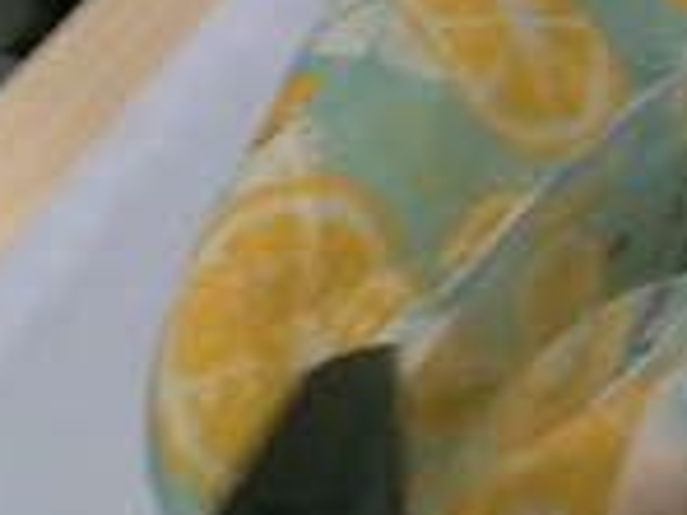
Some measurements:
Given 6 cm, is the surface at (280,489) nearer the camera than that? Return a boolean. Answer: false
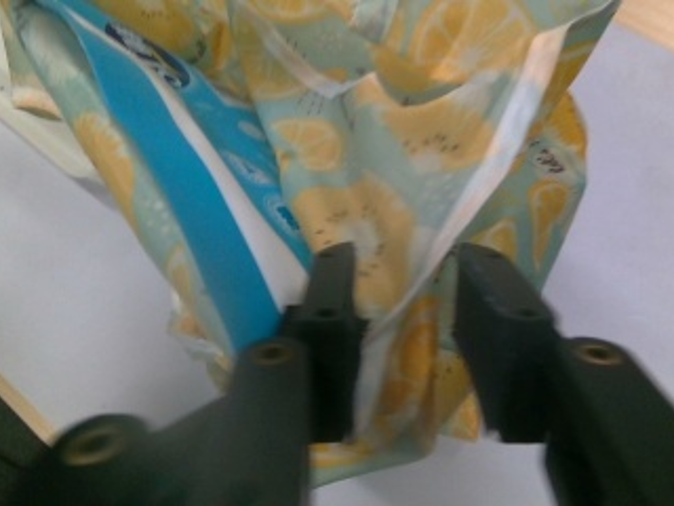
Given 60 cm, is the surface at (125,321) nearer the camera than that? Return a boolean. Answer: true
